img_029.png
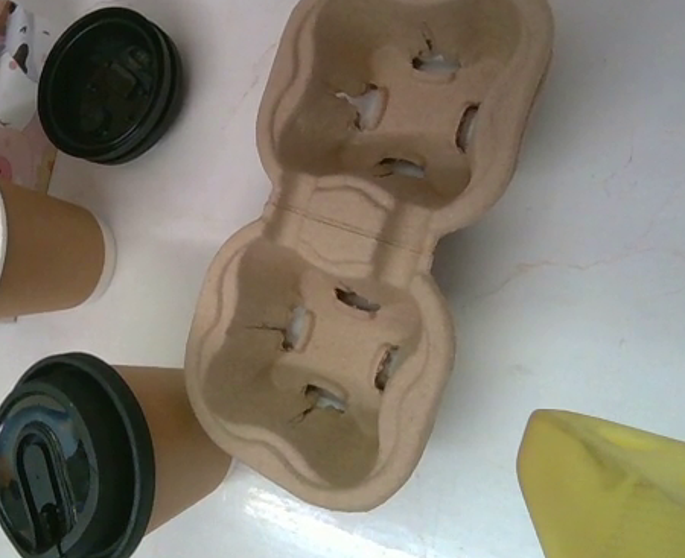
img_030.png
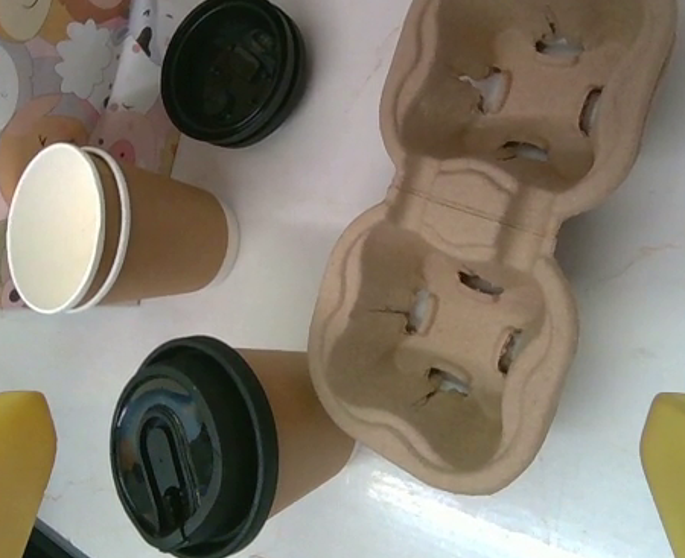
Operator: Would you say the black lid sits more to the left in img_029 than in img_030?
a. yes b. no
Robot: a
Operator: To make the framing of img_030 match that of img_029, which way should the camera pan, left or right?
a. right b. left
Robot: a
